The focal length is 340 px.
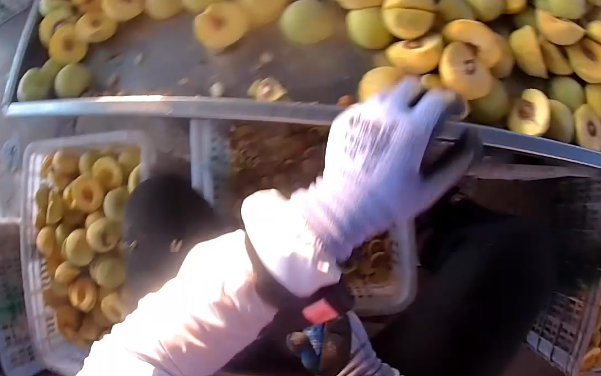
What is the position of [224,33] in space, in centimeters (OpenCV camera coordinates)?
(-9.4, -19.8, 39.5)

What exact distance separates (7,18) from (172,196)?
1387mm

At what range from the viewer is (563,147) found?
0.36 meters

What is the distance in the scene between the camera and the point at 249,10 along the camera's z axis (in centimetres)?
39.2

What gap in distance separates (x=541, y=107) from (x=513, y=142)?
0.06 meters

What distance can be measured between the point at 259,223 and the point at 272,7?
0.988ft

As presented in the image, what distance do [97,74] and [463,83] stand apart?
501mm

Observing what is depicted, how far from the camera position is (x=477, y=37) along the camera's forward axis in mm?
332

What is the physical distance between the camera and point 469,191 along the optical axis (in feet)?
2.34

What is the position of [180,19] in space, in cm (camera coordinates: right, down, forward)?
(-17.2, -25.0, 43.2)

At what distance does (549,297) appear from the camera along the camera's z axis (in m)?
0.65

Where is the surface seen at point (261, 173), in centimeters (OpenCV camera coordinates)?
(-7.9, -3.0, 68.3)

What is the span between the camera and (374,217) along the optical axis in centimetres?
22.8

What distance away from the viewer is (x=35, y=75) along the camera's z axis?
0.40 metres

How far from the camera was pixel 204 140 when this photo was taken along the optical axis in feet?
1.83

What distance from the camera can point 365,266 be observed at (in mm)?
627

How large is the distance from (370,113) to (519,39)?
30.5cm
